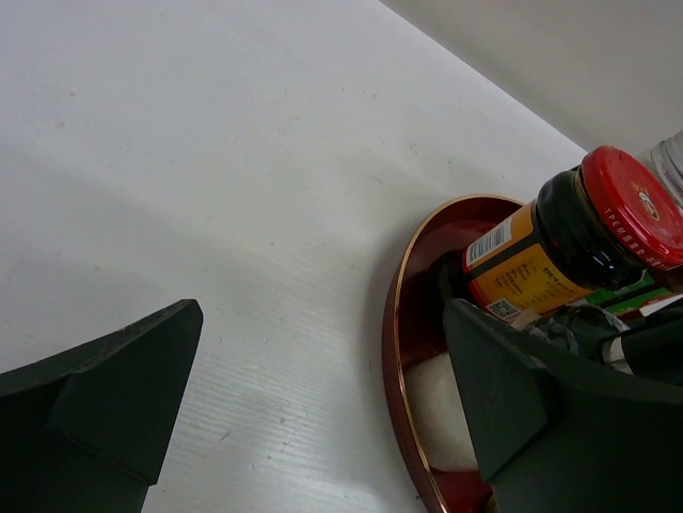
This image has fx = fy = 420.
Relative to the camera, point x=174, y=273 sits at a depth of 21.5 centimeters.
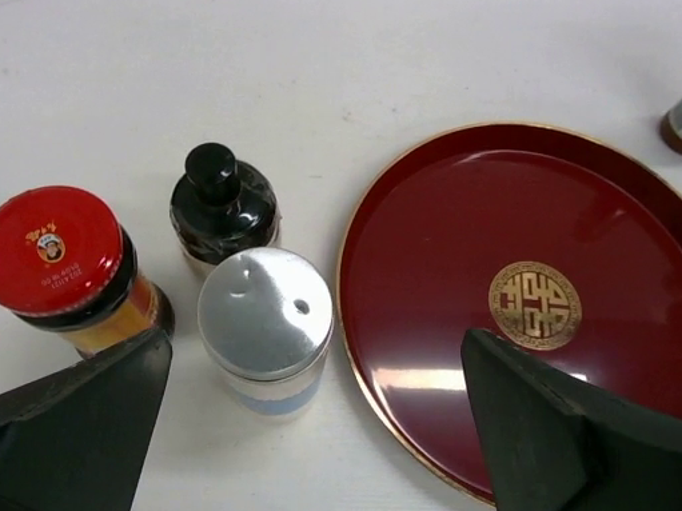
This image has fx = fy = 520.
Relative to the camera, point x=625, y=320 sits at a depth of 38.9 centimeters.
